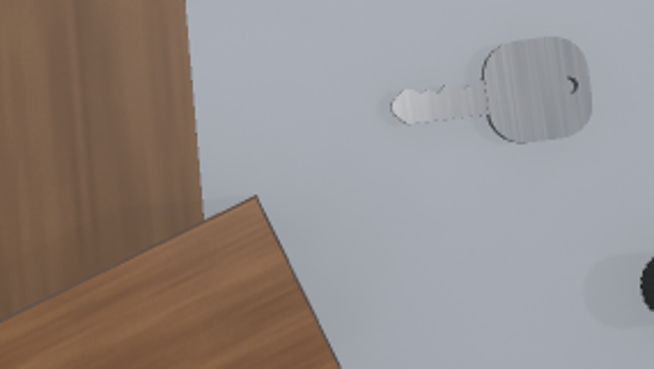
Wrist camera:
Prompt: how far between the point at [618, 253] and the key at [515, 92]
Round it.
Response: around 4 centimeters

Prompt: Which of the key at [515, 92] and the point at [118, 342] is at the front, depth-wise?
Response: the point at [118, 342]

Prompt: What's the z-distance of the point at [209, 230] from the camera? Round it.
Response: around 19 centimeters

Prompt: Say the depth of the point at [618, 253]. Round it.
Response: around 22 centimeters

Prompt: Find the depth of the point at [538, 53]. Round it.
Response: around 22 centimeters

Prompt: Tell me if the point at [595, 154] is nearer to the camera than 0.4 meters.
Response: yes

